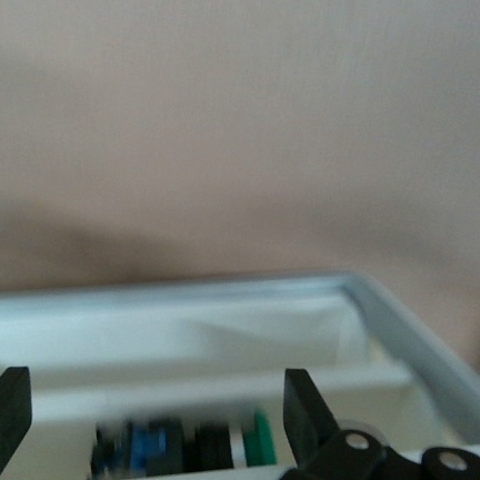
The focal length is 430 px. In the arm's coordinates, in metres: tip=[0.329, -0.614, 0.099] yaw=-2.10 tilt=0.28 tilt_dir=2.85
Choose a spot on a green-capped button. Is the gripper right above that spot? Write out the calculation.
Green-capped button: pixel (215, 449)
Spot straight below the gripper: (155, 269)
Gap right in the picture ~ 0.023 m
Gap up in the picture ~ -0.033 m
Picture right, in the arm's axes = (cos(yaw), sin(yaw)) = (cos(-2.10), sin(-2.10)) = (-0.505, -0.863)
Picture up, in the arm's axes = (-sin(yaw), cos(yaw)) = (0.863, -0.505)
Move = gap right * picture right + gap up * picture up = 0.023 * (-0.505, -0.863) + (-0.033) * (0.863, -0.505) = (-0.040, -0.003) m
Goal = tip + move = (0.329, -0.614) + (-0.040, -0.003) = (0.289, -0.617) m
Distance to move = sqrt((-0.040)**2 + (-0.003)**2) = 0.040 m
Lined up (within 0.02 m)? 0.040 >= 0.02, so no
